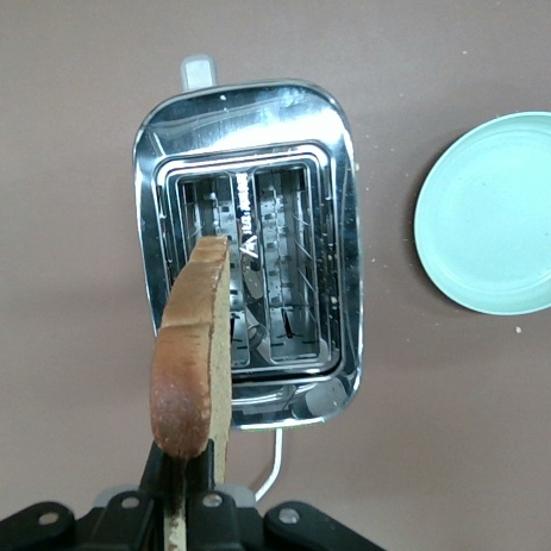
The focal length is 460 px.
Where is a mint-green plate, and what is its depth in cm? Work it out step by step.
Position in the image: (501, 208)
Edges: (501, 118), (501, 313)
Size in the image = 313 - 118 = 195 px
Actual size ≈ 19.4 cm
Distance = focal length * actual size / size in the image = 460 * 19.4 / 195 = 45.8 cm
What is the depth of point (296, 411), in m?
0.34
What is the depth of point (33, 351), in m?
0.54
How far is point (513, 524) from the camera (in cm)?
55.6
